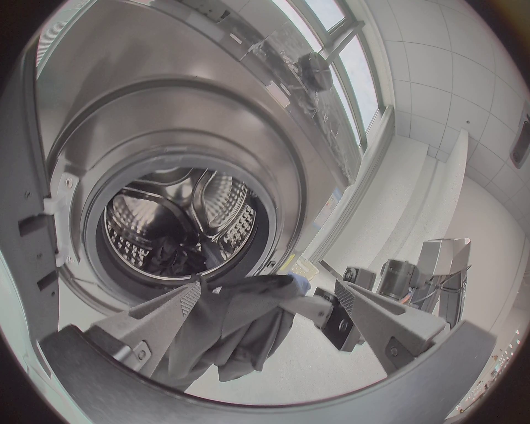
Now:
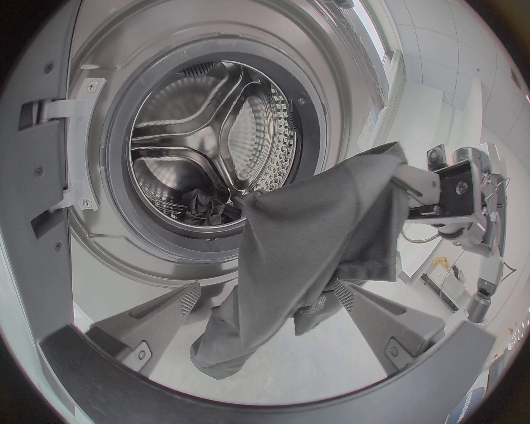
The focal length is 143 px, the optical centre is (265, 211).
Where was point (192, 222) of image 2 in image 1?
[155, 269]
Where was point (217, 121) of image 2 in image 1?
[193, 176]
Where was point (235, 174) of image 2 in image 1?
[206, 222]
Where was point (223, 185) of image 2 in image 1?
[194, 230]
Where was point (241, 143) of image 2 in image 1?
[214, 198]
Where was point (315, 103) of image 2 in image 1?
[263, 200]
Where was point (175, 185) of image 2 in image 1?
[148, 224]
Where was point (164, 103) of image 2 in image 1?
hidden
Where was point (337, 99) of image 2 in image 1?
[291, 191]
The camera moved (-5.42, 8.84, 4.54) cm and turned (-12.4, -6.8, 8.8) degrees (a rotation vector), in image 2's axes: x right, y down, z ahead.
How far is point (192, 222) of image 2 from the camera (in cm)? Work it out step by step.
Match in image 1: (155, 269)
Lens distortion: too large to triangulate
Depth ≈ 31.0 cm
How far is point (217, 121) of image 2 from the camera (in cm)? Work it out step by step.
Match in image 1: (193, 176)
Lens distortion: too large to triangulate
Depth ≈ 34.8 cm
